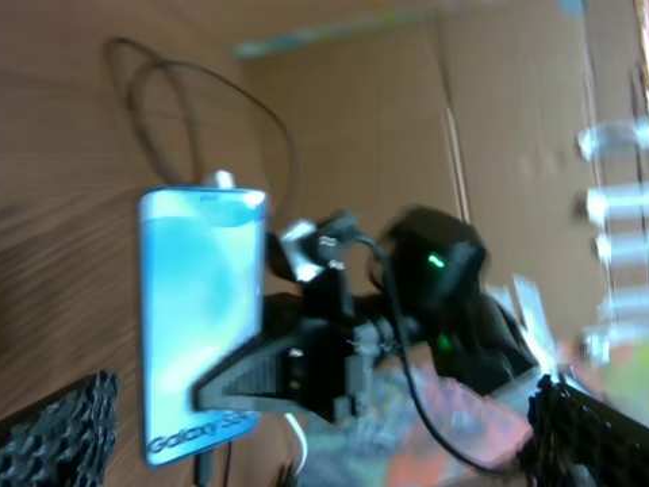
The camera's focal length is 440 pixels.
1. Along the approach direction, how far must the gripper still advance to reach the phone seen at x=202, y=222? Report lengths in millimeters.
159 millimeters
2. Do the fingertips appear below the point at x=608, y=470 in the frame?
No
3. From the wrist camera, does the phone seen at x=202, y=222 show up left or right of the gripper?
Left
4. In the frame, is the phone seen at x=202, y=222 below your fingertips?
No
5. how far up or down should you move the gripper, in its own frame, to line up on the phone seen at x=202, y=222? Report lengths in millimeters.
27 millimeters down
